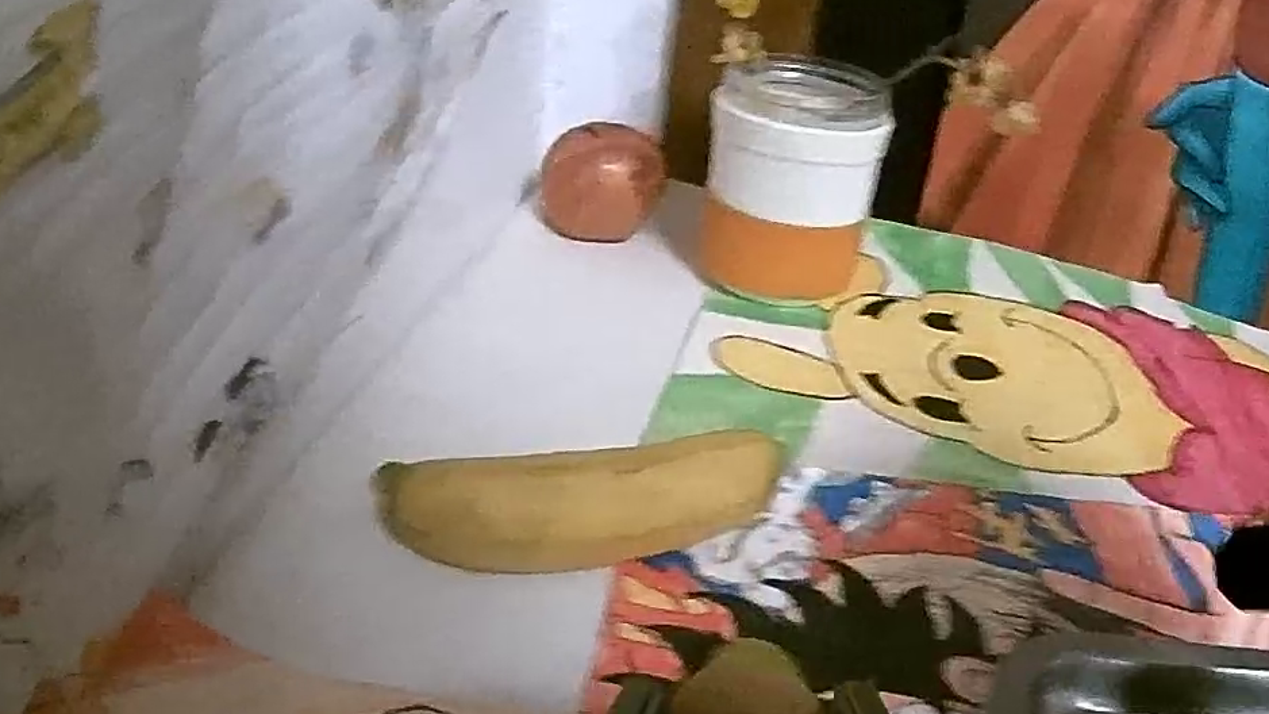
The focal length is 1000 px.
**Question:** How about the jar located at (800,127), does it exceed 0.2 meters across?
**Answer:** no

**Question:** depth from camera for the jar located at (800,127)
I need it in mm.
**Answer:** around 433 millimeters

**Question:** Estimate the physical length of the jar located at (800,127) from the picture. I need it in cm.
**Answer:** around 11.9 centimeters

